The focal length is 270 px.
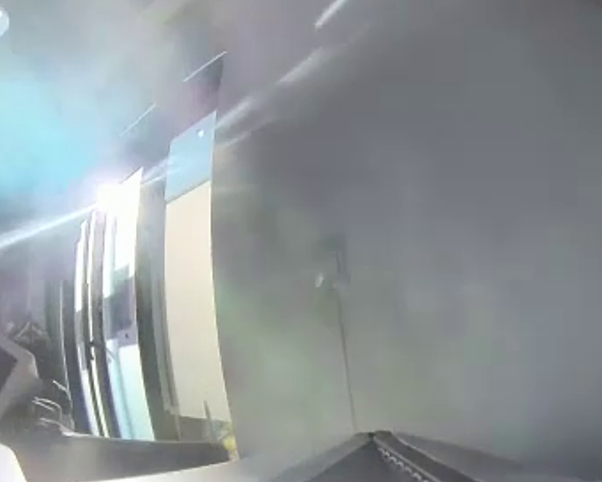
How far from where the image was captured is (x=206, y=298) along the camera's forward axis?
127.0 cm

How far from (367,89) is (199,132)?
3.937ft

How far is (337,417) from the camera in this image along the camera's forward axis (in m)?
0.539

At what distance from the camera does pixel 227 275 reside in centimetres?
80.9

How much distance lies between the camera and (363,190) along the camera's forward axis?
2.116 feet

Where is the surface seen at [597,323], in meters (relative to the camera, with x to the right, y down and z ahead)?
(0.570, 0.132, 0.297)

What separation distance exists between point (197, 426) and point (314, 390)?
104.6cm

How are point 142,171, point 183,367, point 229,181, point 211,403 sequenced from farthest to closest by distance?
1. point 142,171
2. point 183,367
3. point 211,403
4. point 229,181

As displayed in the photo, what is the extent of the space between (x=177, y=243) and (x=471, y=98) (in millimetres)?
1459

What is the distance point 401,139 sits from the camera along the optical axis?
62.7 centimetres

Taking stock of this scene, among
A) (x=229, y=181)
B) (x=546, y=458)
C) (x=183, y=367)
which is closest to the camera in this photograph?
(x=546, y=458)

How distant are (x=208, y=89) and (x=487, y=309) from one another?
1.831 m

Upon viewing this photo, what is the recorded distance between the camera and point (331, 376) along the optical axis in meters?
0.573

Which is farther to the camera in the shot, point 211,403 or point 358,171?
point 211,403

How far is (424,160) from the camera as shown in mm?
584

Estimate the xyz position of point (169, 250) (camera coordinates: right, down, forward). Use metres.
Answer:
(-0.744, 0.034, 1.524)

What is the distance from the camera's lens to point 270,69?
96.2 centimetres

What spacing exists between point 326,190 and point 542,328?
1.962 feet

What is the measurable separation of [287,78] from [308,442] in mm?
1103

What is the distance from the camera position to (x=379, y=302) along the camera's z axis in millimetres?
558

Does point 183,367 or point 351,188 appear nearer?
point 351,188

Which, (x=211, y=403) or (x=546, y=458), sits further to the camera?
(x=211, y=403)

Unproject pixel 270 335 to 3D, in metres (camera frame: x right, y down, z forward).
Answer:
(-0.089, 0.245, 0.687)
